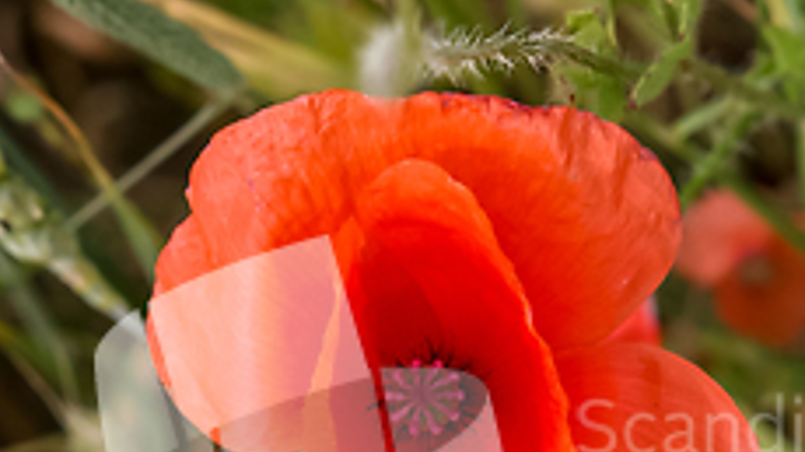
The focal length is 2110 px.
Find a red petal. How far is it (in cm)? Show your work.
Location: (484, 145)
Edges: (197, 162), (677, 222)
Size in the image = sqrt((677 - 197)**2 + (222 - 162)**2) = 484 px
Actual size ~ 5.6 cm
Depth = focal length * actual size / size in the image = 2110 * 5.6 / 484 = 24.4 cm
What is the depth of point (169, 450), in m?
0.336
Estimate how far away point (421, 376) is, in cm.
27.5
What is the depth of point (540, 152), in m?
0.241
